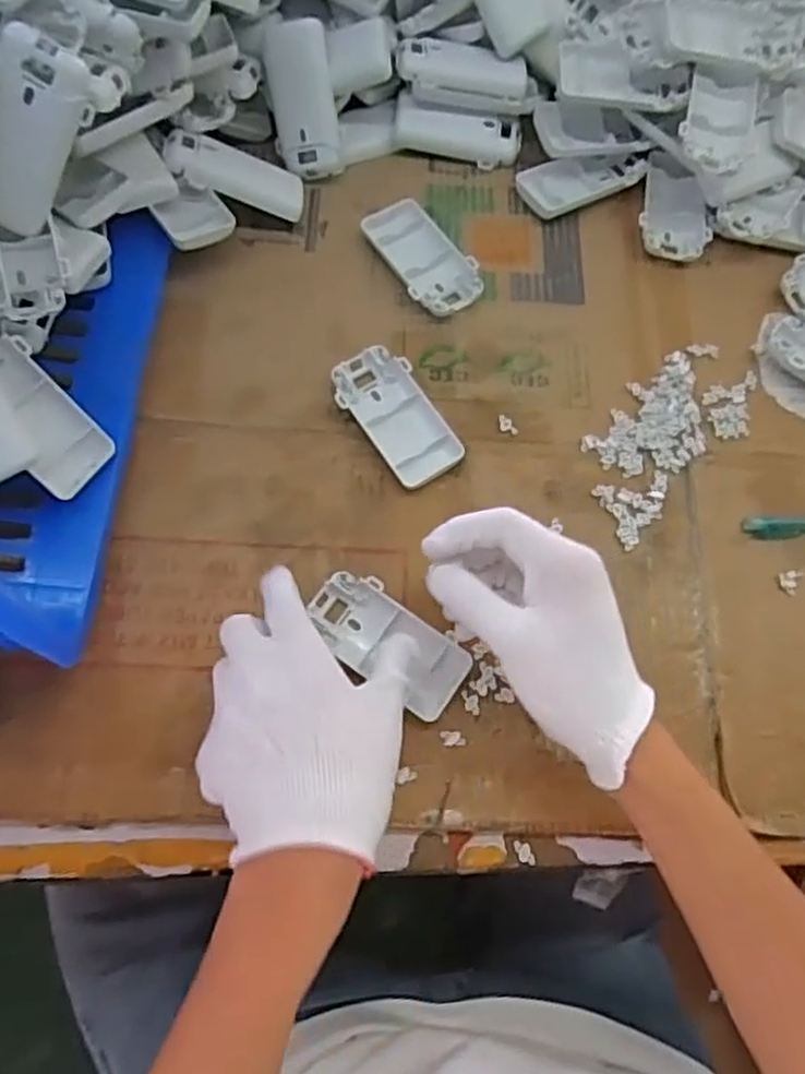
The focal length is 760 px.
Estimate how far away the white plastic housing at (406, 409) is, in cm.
49.0
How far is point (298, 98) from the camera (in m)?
0.529
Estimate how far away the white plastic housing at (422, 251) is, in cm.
53.3
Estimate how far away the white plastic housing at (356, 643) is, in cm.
43.7
